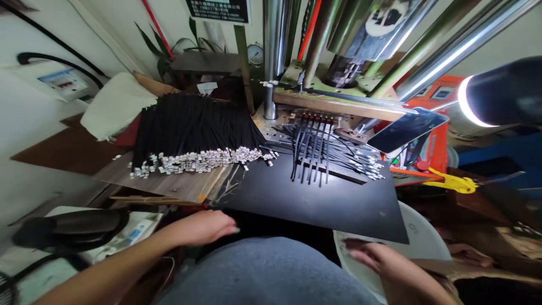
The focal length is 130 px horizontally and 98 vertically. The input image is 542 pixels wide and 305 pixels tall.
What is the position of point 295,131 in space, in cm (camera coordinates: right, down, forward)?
(6.1, -8.1, 42.7)

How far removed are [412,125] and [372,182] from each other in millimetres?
225

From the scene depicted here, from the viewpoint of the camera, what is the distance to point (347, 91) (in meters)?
0.29

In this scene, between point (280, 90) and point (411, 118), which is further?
point (411, 118)

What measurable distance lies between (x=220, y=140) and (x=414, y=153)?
656 millimetres

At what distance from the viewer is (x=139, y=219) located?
0.65m

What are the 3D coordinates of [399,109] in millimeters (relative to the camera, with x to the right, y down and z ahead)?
(239, -107, 256)

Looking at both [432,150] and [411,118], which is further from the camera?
[432,150]

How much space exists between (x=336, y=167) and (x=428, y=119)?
0.897ft

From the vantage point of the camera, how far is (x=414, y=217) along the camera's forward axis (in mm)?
615

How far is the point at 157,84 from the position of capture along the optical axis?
2.146 feet

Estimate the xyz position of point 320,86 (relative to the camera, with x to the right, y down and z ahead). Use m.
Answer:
(0.097, -0.191, 0.294)

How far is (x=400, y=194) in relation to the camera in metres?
1.15

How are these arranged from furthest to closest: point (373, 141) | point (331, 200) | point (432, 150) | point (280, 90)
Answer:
point (432, 150), point (373, 141), point (331, 200), point (280, 90)

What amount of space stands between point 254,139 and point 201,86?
831 millimetres

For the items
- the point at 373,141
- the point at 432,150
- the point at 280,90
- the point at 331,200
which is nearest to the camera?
the point at 280,90

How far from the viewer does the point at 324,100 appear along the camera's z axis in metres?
0.26

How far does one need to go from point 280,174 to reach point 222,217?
0.17 metres

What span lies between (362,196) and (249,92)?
0.50 metres

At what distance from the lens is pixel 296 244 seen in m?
0.27

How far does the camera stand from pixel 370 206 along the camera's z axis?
1.034 feet

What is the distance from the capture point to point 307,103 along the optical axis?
0.880 ft
